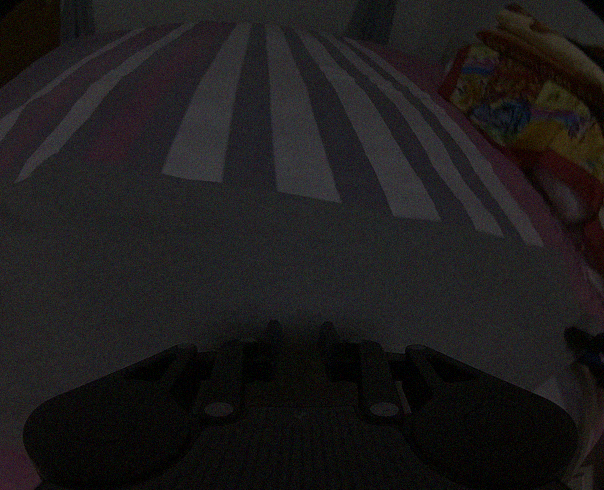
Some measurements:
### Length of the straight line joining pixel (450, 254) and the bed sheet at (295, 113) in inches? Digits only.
9.8

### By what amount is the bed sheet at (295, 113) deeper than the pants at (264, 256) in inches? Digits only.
5.2

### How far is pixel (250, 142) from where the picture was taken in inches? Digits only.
10.6

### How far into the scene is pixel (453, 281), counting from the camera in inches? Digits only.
8.6

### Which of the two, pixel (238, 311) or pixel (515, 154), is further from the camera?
pixel (515, 154)

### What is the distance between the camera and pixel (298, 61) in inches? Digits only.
18.7

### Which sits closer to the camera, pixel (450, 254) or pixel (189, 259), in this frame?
pixel (189, 259)

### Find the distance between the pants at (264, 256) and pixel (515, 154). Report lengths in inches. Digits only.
23.4

